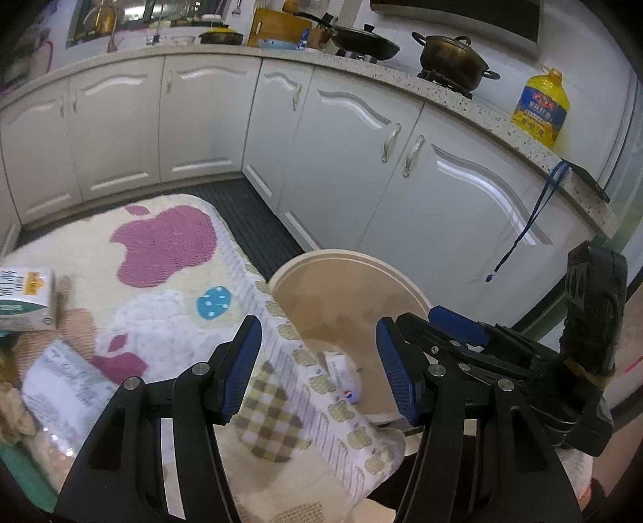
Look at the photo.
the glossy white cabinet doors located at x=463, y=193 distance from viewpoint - 16.9 in
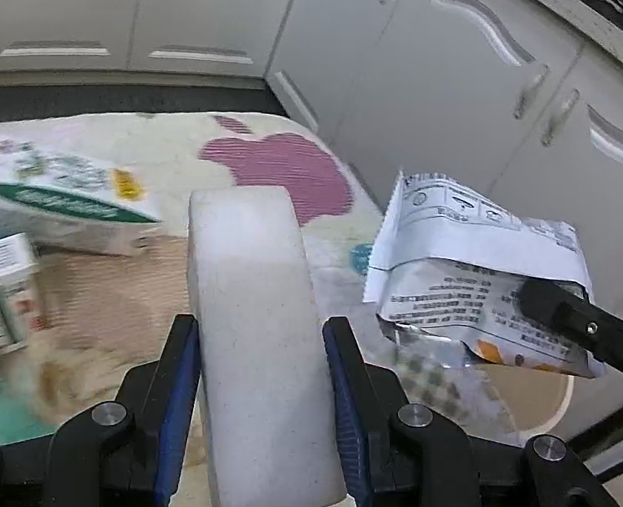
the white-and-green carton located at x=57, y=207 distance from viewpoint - 8.2 in
